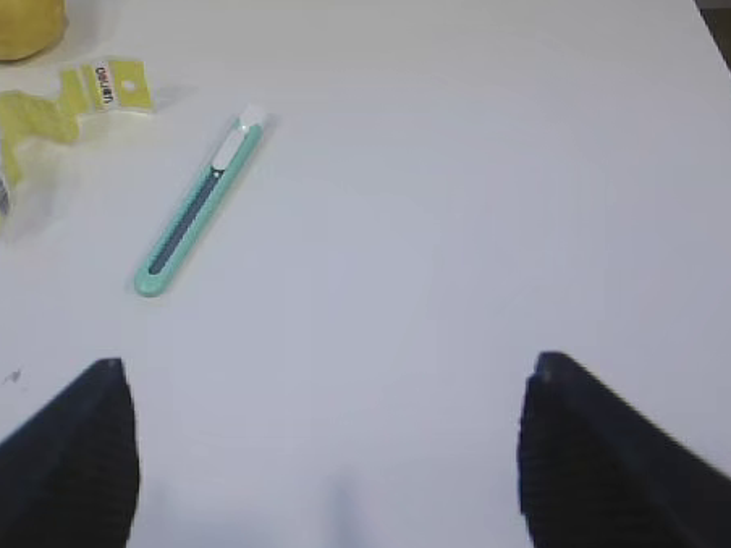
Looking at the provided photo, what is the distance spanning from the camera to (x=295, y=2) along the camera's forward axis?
0.502 meters

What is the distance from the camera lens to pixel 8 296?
1.230ft

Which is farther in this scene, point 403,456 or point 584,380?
point 403,456

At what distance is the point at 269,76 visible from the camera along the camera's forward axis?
46.4cm

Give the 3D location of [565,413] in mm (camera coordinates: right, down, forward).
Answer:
(25, 17, 103)

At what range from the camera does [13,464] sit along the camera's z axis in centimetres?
8.7

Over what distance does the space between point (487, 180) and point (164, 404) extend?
0.661 ft

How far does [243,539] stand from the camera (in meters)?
0.320

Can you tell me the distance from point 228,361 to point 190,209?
0.085 m

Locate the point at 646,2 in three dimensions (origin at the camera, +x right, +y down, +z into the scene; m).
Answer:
(0.180, -0.175, 0.509)

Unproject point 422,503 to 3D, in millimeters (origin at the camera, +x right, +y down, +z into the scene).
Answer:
(23, 92, 331)

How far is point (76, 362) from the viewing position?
358mm

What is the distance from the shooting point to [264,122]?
43.9 cm

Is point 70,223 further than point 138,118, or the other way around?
point 138,118

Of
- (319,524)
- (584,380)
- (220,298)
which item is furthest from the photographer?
(220,298)

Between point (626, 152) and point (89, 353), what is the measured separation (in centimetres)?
29.7

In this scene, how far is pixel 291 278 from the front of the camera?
387 millimetres

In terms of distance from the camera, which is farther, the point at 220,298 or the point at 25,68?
the point at 25,68

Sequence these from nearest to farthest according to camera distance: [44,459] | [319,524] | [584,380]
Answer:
[44,459], [584,380], [319,524]

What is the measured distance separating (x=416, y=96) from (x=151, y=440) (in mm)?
242

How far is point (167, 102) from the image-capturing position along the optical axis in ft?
1.471

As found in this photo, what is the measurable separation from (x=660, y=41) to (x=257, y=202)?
27.1 cm

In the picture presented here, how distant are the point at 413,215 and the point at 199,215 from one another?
109 millimetres
